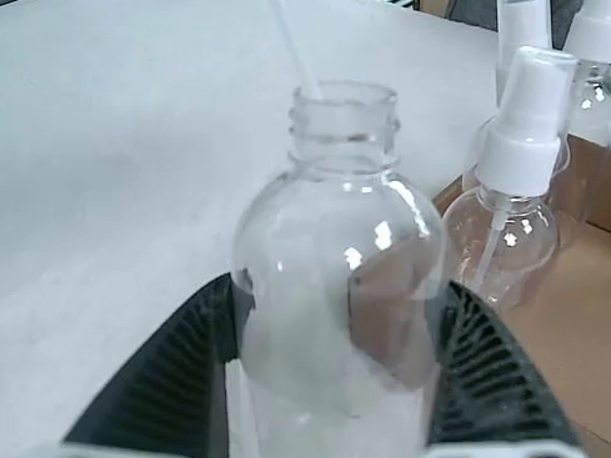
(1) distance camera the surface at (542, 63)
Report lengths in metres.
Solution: 0.161 m
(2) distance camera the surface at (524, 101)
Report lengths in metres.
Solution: 0.166 m
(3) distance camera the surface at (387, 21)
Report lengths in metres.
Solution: 0.556 m
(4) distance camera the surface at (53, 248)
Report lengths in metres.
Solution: 0.334 m
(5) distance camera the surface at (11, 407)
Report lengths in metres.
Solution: 0.260 m
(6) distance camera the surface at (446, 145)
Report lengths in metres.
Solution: 0.395 m
